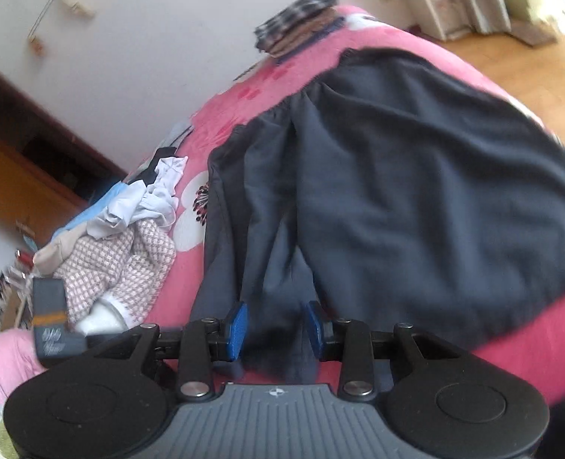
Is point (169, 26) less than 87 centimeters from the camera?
no

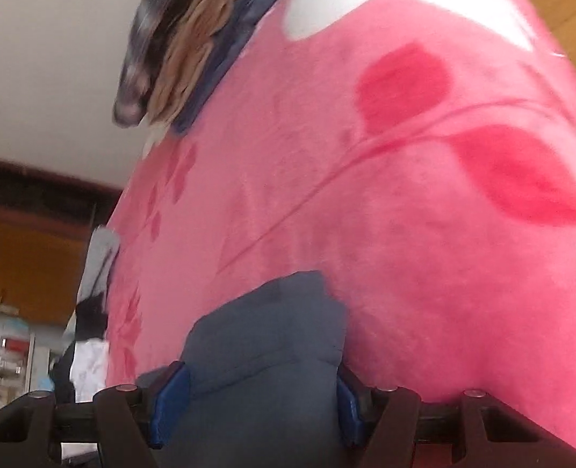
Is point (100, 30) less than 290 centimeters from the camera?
yes

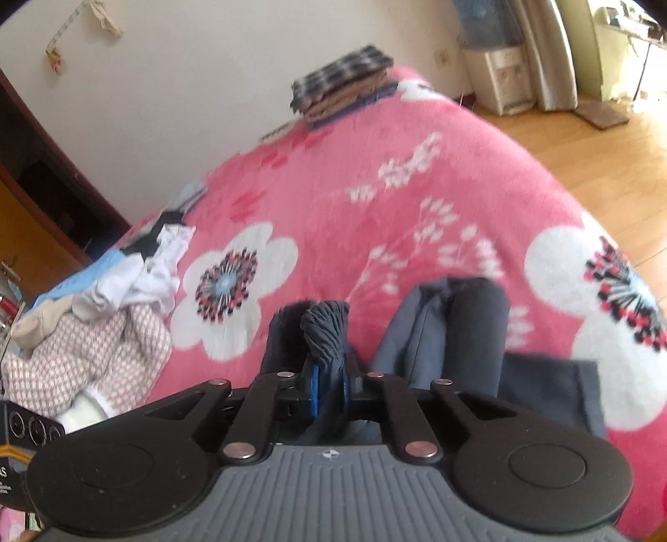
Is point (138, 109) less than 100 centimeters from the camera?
no

